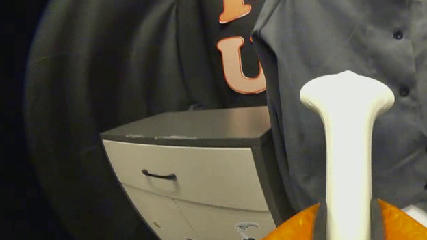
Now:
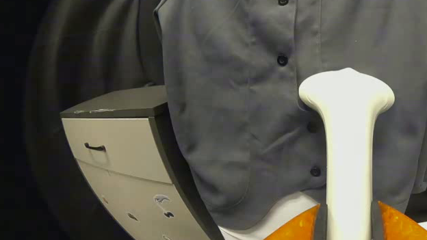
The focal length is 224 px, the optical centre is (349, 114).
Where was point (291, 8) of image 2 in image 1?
[408, 43]
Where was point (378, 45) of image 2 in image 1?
out of view
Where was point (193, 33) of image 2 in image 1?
[303, 61]
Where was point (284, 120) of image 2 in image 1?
[408, 144]
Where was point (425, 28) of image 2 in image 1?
out of view
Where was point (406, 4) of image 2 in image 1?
out of view
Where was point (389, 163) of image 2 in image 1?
out of view
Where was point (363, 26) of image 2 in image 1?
out of view
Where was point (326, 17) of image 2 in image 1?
out of view
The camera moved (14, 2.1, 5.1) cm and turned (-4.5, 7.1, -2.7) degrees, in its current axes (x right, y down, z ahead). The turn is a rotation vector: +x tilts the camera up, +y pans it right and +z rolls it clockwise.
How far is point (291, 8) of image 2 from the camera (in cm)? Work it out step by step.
Same point in image 1: (408, 43)
Lens distortion: too large to triangulate
Depth by eye: about 27.6 cm
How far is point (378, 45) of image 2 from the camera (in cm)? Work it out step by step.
Same point in image 1: out of view, so can't triangulate
Depth by eye: about 30.1 cm
